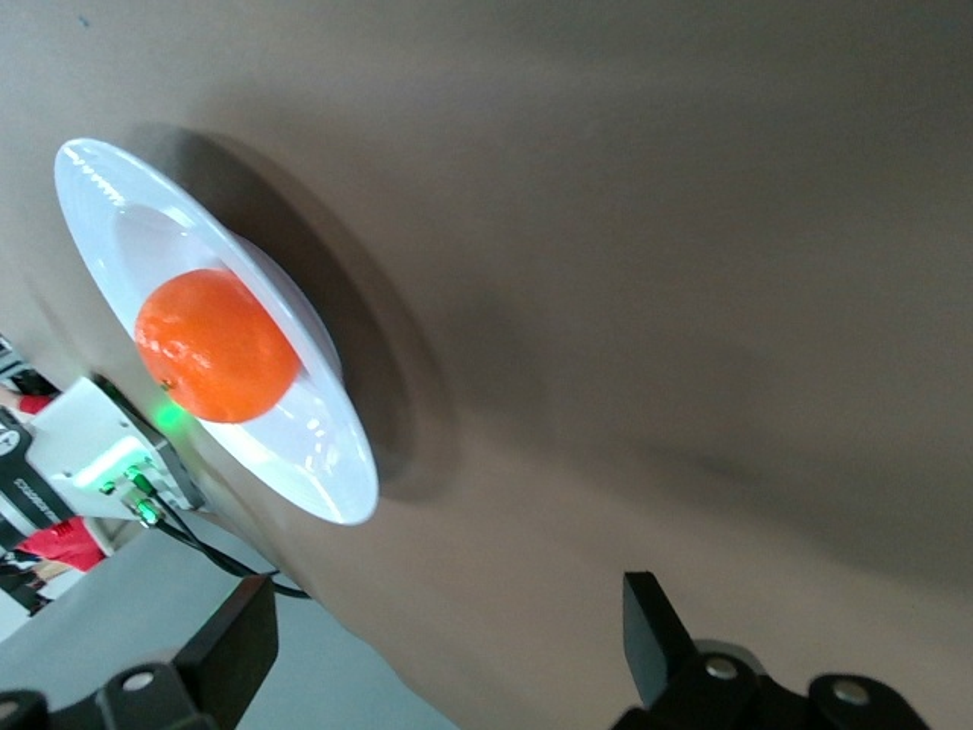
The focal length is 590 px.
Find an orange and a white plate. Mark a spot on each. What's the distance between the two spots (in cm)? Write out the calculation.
Orange: pixel (210, 345), depth ~ 24.9 cm
White plate: pixel (140, 231), depth ~ 28.1 cm
Offset across the image ~ 7.5 cm
Depth offset = 28.1 - 24.9 = 3.2 cm
Straight-line distance = sqrt(offset across the image**2 + depth offset**2) = sqrt(7.5**2 + 3.2**2) = 8.2 cm
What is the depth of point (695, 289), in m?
0.144
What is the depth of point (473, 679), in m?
0.475
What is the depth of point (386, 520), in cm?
37.8
